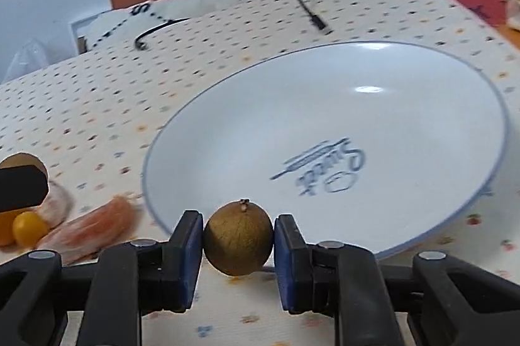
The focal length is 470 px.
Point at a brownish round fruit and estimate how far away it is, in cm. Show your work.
Pixel: (240, 230)
Edge pixels: (212, 264), (265, 211)
Size in the image = sqrt((265 - 212)^2 + (264 - 211)^2) = 75 px
Actual size: about 2.1 cm
Distance from the camera = focal length * actual size / size in the image = 470 * 2.1 / 75 = 13.2 cm
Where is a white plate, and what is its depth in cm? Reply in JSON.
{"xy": [373, 142], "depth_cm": 28.2}
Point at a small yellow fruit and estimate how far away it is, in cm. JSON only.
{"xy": [31, 228], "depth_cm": 28.2}
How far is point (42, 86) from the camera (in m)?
0.579
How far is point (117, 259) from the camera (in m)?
0.087
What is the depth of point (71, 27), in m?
1.836
